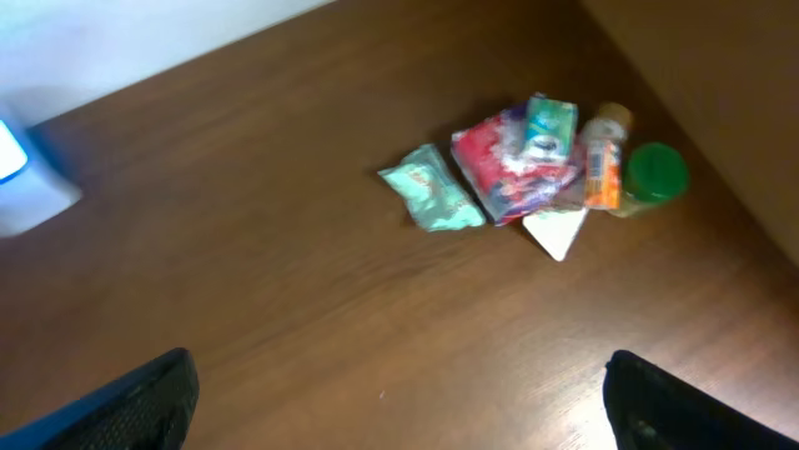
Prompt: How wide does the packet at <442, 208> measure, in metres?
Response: 0.067 metres

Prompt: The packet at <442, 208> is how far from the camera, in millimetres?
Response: 489 millimetres

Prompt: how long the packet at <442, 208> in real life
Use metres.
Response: 0.113 metres

